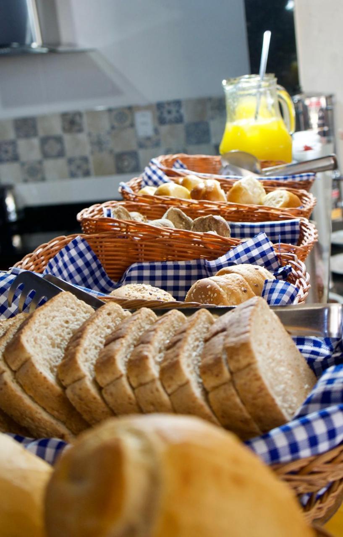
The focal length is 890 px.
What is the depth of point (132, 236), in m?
1.261
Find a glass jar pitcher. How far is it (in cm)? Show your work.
Position in the image: (258, 118)
Endpoints: (243, 76), (273, 160)
Size in pixels = sqrt((273 - 243)^2 + (160 - 76)^2) = 89 px
True size: about 17.7 cm
Distance = focal length * true size / size in pixels = 890 * 17.7 / 89 = 177.0 cm
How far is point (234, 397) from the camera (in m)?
0.793
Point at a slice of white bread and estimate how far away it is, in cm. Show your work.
Position in the image: (48, 354)
Endpoints: (47, 410), (51, 298)
Size in pixels = sqrt((51 - 47)^2 + (410 - 298)^2) = 112 px
True size: about 10.9 cm
Distance = focal length * true size / size in pixels = 890 * 10.9 / 112 = 86.6 cm
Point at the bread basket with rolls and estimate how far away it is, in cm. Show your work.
Position in the image: (229, 214)
Endpoints: (79, 214), (316, 233)
Size in pixels = sqrt((316 - 79)^2 + (233 - 214)^2) = 238 px
True size: about 35.4 cm
Distance = focal length * true size / size in pixels = 890 * 35.4 / 238 = 132.4 cm
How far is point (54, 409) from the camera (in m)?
0.855
